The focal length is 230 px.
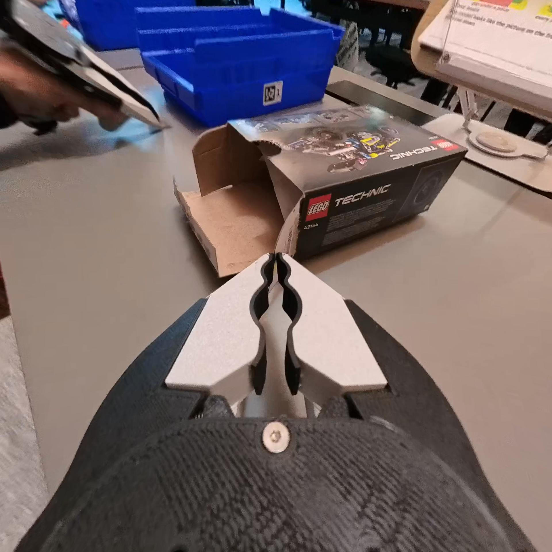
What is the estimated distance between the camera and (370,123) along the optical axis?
0.802 feet

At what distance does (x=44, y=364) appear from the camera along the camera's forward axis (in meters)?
0.16

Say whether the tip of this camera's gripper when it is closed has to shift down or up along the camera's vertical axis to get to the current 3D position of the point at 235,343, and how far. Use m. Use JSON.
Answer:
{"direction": "down", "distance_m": 0.036}

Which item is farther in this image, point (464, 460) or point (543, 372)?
point (543, 372)

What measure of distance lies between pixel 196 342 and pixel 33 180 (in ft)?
1.16

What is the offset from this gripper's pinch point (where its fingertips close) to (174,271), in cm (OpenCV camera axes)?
(-9.3, 1.0, 6.1)

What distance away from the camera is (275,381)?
0.541ft

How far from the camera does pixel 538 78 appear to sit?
25.9cm

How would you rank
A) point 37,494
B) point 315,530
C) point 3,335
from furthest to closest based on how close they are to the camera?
point 3,335, point 37,494, point 315,530

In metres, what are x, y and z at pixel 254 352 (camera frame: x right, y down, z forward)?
(-0.007, 0.024, 0.072)

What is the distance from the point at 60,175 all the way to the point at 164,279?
0.718ft

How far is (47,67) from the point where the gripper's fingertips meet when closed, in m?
0.33

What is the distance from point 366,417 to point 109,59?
0.83 meters

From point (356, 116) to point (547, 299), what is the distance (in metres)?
0.26

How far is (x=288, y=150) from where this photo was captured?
19.7 centimetres

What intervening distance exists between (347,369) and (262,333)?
0.03 meters

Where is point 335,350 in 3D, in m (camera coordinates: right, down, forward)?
(0.019, 0.024, 0.073)

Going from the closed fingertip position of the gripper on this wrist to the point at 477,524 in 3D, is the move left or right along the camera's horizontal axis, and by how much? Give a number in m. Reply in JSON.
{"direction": "right", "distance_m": 0.034}

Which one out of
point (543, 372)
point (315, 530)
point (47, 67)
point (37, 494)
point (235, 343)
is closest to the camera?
point (315, 530)

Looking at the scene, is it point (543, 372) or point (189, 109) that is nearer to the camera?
point (543, 372)

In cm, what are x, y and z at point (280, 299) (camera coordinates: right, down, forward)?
(0.4, 2.1, 20.4)

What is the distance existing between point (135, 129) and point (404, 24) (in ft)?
6.06

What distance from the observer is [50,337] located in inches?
6.79

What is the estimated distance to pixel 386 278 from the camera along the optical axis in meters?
0.23

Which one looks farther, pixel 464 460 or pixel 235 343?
pixel 235 343

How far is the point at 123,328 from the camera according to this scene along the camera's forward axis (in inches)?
7.09

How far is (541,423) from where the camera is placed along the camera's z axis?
16.0 centimetres
